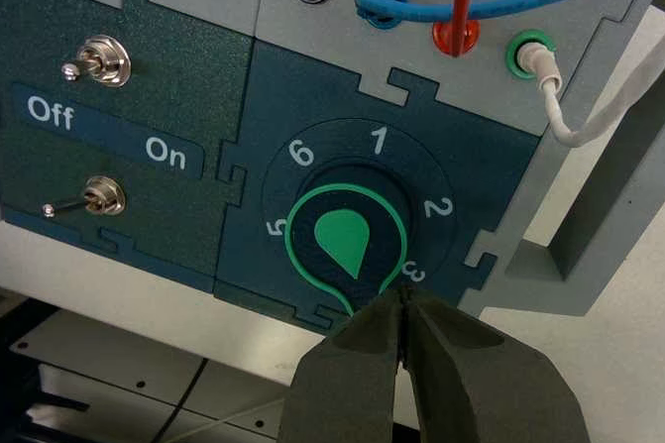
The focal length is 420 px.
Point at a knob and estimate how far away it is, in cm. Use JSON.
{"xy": [101, 61], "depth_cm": 14.0}
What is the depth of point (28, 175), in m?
0.17
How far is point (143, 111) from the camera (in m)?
0.15
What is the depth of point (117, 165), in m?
0.16
